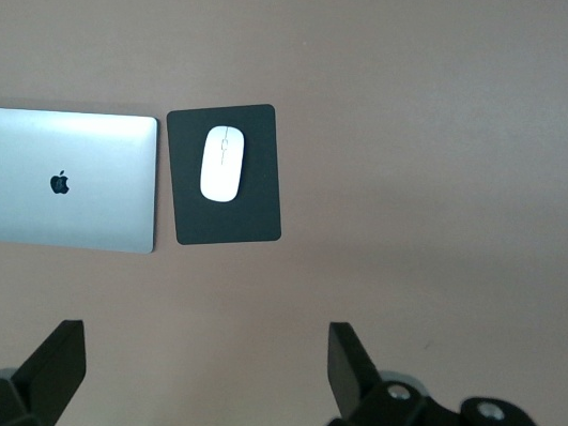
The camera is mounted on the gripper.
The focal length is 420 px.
Suppose the robot's fingers can barely span the laptop. Would they span the white mouse?
a. yes b. no
a. yes

If this image were displayed normally, would the laptop show up on the left or right half?
a. left b. right
a. left

Suppose the white mouse got nudged directly away from the laptop. Would it move to the left or right in the image?
a. left b. right
b. right

With only a small cloth at hand, which would be harder to cover completely, the laptop or the white mouse?
a. the white mouse b. the laptop
b. the laptop

